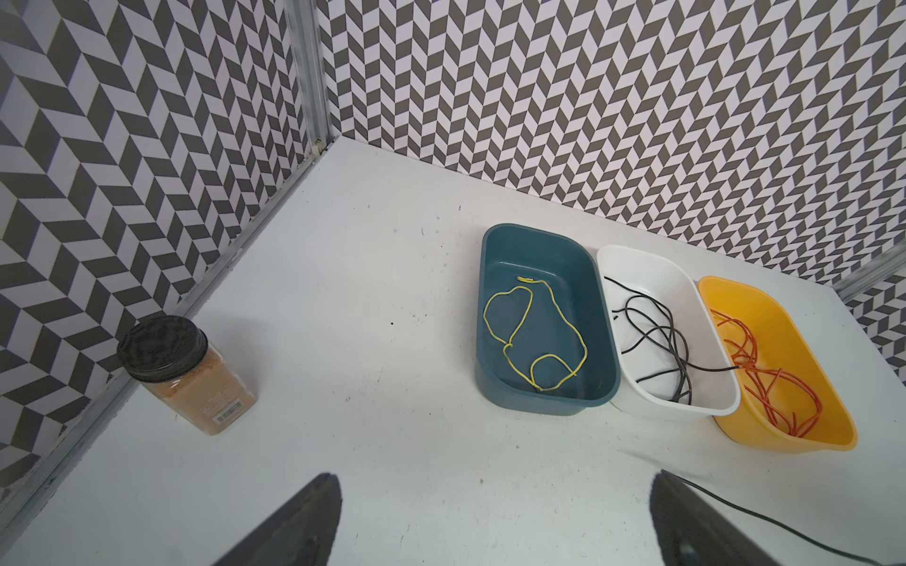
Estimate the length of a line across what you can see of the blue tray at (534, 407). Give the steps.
True size ≈ 16.7 cm
Opposite edges: (477, 318), (609, 320)
Size in pixels = √((609 − 477)² + (320 − 318)²) = 132 px
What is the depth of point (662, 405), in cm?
34.8
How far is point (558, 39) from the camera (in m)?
0.479
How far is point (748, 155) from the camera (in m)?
0.573
